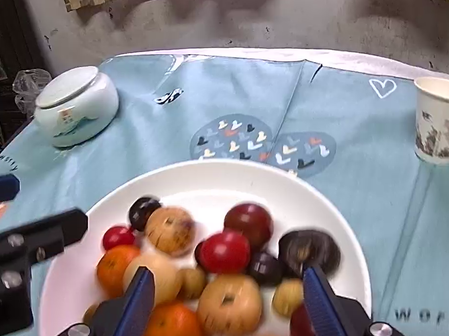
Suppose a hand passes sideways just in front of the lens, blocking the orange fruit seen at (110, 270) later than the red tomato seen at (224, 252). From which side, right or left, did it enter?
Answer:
Right.
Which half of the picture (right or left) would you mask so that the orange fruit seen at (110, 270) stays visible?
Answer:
Right.
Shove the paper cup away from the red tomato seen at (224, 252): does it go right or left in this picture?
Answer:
Right.
